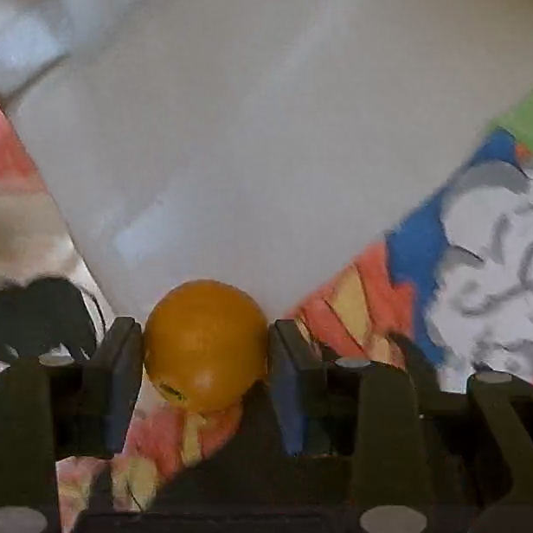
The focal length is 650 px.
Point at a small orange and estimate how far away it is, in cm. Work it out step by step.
Position in the image: (204, 336)
Edges: (206, 280), (206, 413)
Size in pixels = 413 - 280 = 133 px
True size: about 3.0 cm
Depth = focal length * true size / size in pixels = 650 * 3.0 / 133 = 14.7 cm
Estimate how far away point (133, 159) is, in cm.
22.7
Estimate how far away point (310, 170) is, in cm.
19.9
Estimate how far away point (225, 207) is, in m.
0.20
